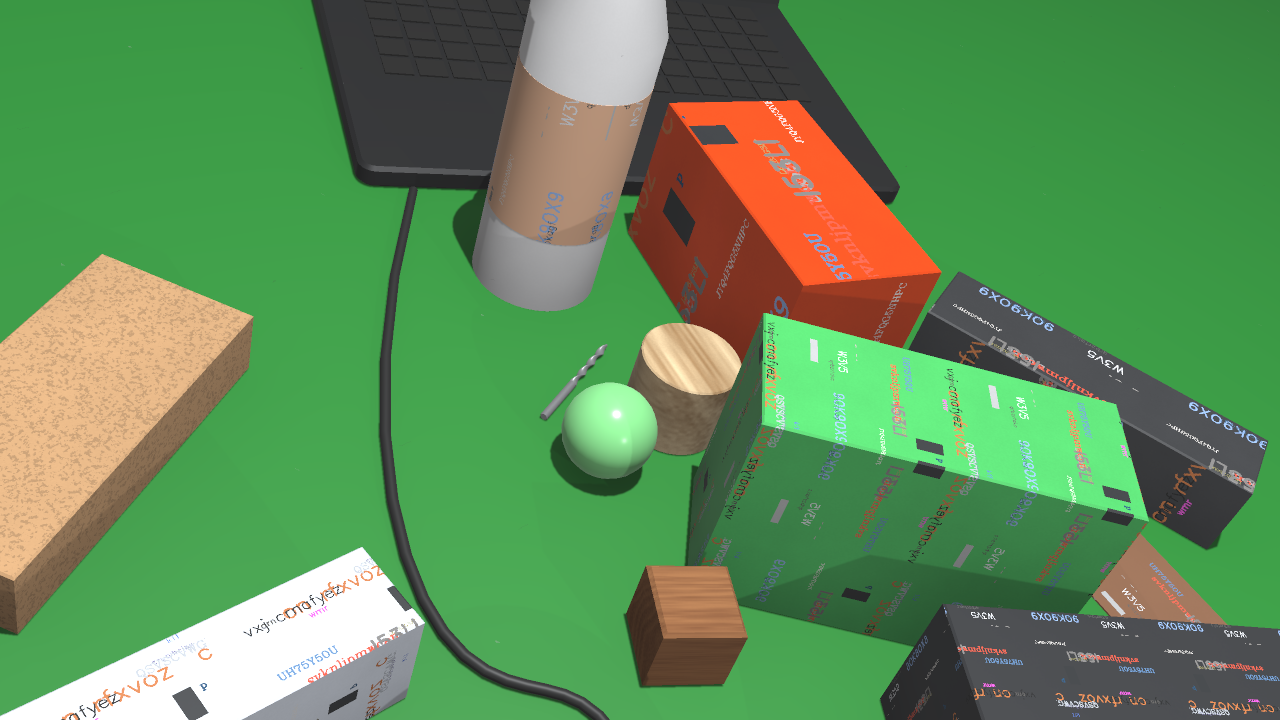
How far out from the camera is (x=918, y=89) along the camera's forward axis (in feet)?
2.97

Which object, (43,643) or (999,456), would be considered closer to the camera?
(43,643)

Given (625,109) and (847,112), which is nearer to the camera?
(625,109)

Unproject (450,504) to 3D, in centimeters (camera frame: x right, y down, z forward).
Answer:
(-7.5, 5.7, 53.2)

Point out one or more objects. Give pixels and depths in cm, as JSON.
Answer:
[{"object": "box", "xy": [1158, 421], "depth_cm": 62.7}]

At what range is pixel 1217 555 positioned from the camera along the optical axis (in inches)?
24.84

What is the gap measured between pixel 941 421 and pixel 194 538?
10.87 inches

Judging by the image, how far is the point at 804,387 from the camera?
19.21 inches

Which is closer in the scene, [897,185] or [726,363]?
[726,363]

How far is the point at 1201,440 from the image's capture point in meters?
0.62

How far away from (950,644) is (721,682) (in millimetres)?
86

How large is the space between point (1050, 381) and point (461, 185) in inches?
12.01

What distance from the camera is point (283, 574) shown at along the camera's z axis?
0.49m

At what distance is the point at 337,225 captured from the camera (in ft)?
2.10

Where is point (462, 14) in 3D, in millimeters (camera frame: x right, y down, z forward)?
(-105, -204, 795)

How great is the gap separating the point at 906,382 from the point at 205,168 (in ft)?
1.16

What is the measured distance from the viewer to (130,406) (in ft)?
1.60

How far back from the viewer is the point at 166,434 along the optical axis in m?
0.50
